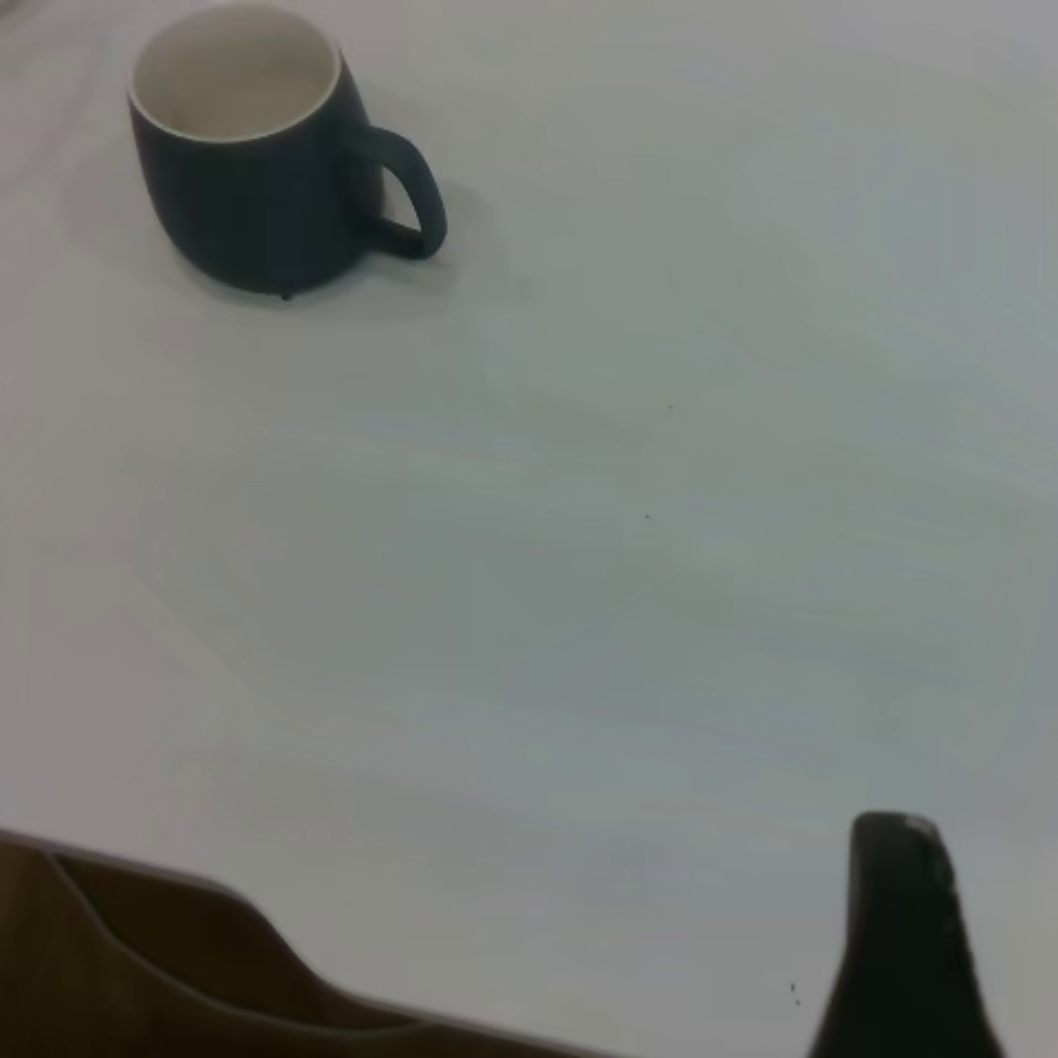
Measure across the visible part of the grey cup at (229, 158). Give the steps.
Actual size ≈ 9.1 cm
Edges: (147, 183), (367, 118)
Size in pixels = √((367 - 147)² + (183 - 118)²) = 229 px
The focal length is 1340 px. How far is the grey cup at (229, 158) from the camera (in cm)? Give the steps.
Depth = focal length · actual size / size in pixels = 1340 · 9.1 / 229 = 53.2 cm
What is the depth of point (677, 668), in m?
0.50
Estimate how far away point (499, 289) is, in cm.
58.5
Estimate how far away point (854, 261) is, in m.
0.60
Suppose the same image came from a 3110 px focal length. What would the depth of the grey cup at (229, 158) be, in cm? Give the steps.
Depth = focal length · actual size / size in pixels = 3110 · 9.1 / 229 = 123.6 cm
